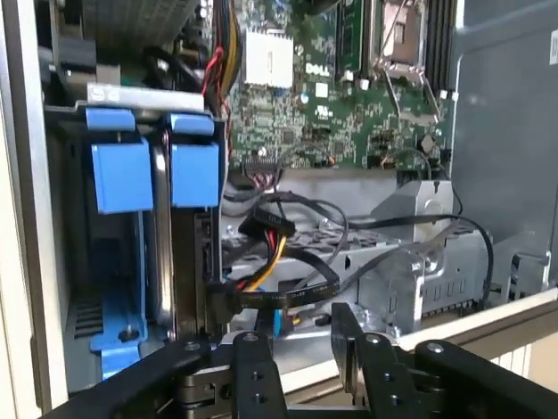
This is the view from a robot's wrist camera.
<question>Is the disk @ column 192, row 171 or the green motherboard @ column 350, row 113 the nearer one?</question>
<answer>The disk</answer>
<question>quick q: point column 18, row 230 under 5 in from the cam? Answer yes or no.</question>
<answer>No</answer>
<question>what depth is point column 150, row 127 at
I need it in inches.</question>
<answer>6.0 in</answer>
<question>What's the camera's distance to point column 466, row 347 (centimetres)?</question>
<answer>23.9 cm</answer>
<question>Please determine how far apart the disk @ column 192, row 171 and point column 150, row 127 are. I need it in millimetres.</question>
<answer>26 mm</answer>
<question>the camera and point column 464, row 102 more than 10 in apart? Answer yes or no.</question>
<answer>Yes</answer>
